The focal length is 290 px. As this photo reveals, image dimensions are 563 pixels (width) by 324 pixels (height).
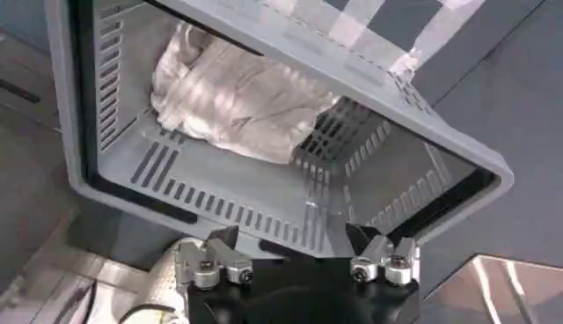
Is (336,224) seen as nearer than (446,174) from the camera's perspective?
No

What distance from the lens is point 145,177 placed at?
17.46 inches

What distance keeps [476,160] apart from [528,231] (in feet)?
2.068

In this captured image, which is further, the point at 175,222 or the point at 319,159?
the point at 319,159

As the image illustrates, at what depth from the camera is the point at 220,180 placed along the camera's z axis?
0.505 meters

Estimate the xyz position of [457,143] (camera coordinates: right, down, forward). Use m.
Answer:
(0.205, -0.022, 0.332)

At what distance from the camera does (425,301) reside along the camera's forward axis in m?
1.045

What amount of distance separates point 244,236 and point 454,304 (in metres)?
0.955

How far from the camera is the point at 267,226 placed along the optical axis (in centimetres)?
49.2

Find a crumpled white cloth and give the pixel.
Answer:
(233,92)

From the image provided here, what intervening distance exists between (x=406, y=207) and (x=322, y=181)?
0.200 metres

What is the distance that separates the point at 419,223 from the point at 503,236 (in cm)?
57.5

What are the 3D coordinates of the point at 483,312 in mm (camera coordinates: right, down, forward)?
(741, 544, 1047)

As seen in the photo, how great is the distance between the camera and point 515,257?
83.8cm

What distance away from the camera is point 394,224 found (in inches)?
17.45

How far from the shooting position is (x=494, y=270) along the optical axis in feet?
2.852

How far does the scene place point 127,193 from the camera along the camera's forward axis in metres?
0.417
